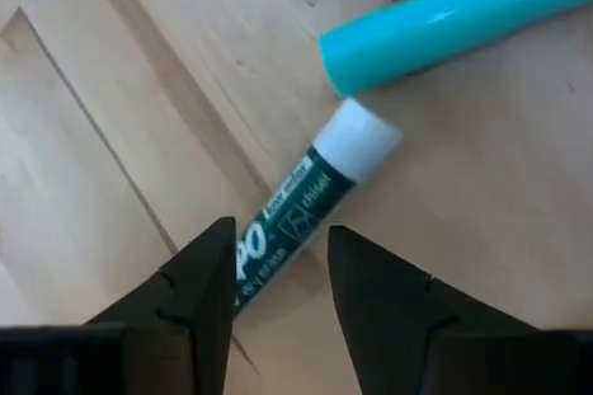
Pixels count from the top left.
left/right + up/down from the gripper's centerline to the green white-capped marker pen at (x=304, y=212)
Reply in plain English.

Slide 7 millimeters right and 3 millimeters up.

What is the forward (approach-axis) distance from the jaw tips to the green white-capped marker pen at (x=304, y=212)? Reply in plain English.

Close to 11 millimeters.

